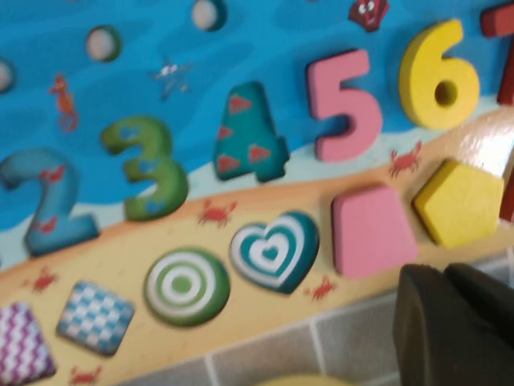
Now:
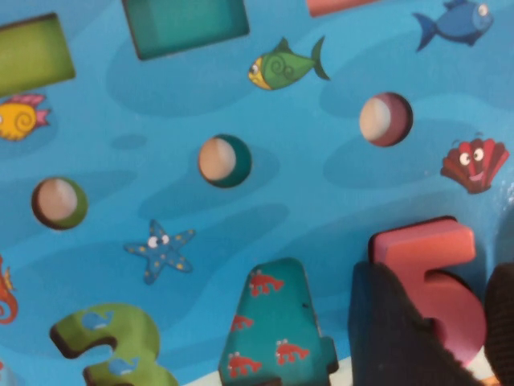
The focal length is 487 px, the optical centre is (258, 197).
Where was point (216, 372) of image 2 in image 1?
[210, 163]
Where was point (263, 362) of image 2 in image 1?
[241, 158]
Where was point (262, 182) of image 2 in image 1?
[234, 28]
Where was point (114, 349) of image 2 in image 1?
[142, 151]
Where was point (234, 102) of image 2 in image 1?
out of view
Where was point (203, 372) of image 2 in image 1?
[202, 163]
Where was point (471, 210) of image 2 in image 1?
[369, 44]
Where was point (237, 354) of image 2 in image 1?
[223, 154]
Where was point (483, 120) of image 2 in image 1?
out of view
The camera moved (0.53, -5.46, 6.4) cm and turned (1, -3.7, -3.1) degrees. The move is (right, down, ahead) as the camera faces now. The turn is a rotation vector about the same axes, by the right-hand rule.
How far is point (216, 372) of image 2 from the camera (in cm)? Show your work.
Match in image 1: (210, 163)
Lens distortion: small
Corrected for the turn = (210, 163) rotated by (-1, 3.7, 3.1) degrees = (243, 170)
Parallax in y = 170 − 372 = -202 px
Pixels from centre = 170 − 197 = -27 px
Depth = (focal length × move down − pixels from centre × move ahead) / parallax = (487 × (-5.46) − (-27) × 6.4) / (-202) = (-2659.02 − (-172.8)) / (-202) = -2486.22 / (-202) = 12.3 cm
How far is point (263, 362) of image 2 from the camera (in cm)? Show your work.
Match in image 1: (241, 158)
Lens distortion: small
Corrected for the turn = (241, 158) rotated by (-1, 3.7, 3.1) degrees = (274, 167)
Parallax in y = 167 − 362 = -195 px
Pixels from centre = 167 − 197 = -30 px
Depth = (focal length × move down − pixels from centre × move ahead) / parallax = (487 × (-5.46) − (-30) × 6.4) / (-195) = (-2659.02 − (-192)) / (-195) = -2467.02 / (-195) = 12.7 cm
